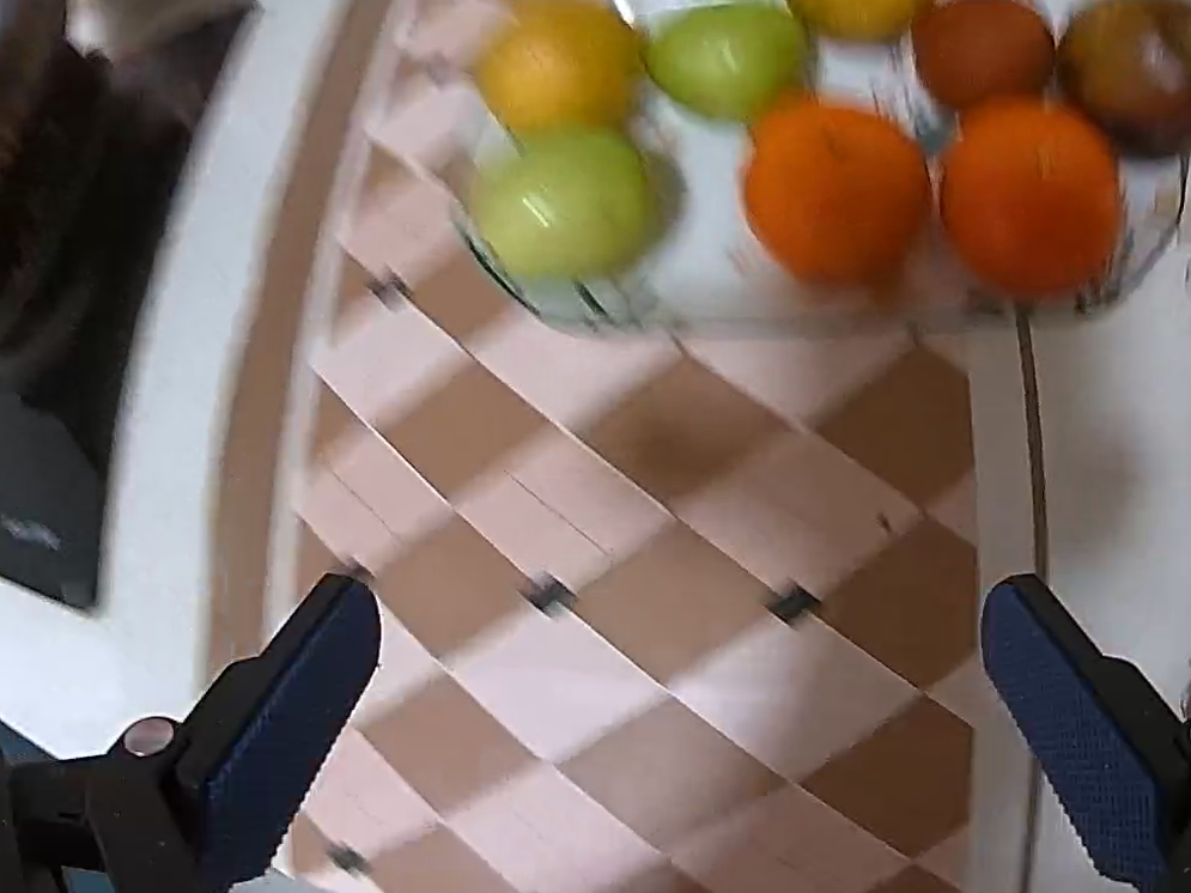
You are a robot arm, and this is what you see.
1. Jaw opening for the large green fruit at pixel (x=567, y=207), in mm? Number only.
60
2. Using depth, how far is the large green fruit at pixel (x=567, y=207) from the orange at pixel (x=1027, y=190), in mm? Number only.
143
